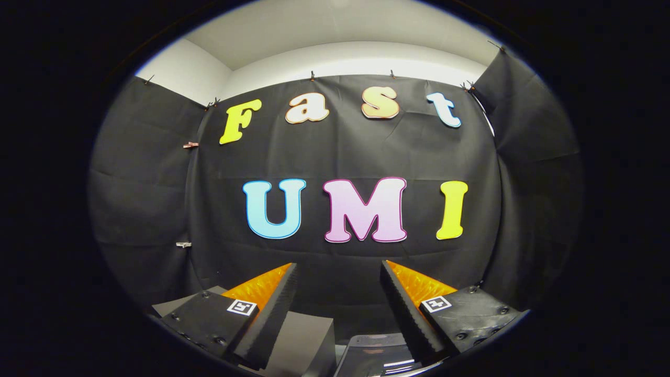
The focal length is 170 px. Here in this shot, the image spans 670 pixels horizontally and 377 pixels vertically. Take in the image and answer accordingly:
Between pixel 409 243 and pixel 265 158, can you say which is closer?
pixel 409 243

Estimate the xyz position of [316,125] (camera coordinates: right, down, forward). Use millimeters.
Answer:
(-112, -368, 762)

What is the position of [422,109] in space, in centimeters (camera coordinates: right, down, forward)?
(44.4, -51.1, 72.3)

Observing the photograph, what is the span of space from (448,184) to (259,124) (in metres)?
1.04

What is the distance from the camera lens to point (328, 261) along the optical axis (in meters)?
0.70

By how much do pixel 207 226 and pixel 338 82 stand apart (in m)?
1.25

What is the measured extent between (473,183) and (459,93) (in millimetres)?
739

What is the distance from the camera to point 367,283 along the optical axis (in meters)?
0.67

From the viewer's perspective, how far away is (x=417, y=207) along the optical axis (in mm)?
685

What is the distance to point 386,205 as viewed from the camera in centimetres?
69.8

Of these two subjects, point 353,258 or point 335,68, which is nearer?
point 353,258

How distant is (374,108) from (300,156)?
1.527ft

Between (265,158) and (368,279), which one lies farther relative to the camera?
(265,158)

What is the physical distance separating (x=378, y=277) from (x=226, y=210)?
867 mm

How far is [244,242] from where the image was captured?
734 mm

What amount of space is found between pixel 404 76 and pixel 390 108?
0.37m

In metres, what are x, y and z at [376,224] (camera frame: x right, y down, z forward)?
(0.155, 0.163, 0.697)

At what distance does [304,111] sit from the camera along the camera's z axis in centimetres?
78.3

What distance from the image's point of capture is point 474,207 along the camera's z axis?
65.3cm

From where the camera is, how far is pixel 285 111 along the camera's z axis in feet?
2.58

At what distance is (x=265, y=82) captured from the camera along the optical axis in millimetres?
843
